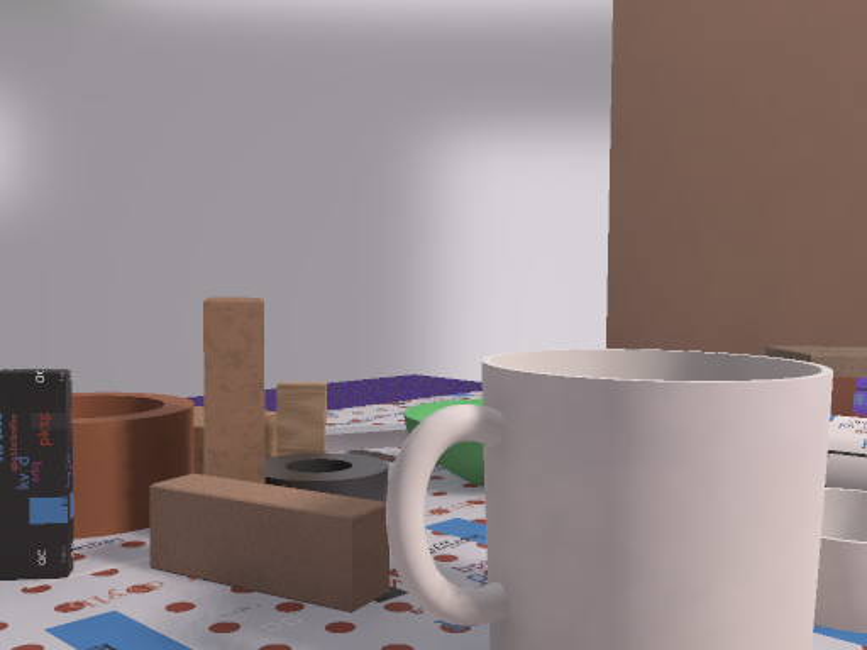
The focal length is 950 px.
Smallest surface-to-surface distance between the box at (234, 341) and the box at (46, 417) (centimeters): 5 cm
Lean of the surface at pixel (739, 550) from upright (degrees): 2°
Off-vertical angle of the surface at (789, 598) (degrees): 3°
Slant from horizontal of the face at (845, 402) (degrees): 46°
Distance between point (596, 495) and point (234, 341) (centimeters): 19 cm
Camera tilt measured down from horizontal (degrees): 3°
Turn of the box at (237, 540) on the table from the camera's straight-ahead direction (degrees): 61°
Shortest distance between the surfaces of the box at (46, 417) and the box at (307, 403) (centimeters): 15 cm
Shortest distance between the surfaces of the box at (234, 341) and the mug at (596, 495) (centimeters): 12 cm
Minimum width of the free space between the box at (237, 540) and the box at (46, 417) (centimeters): 3 cm
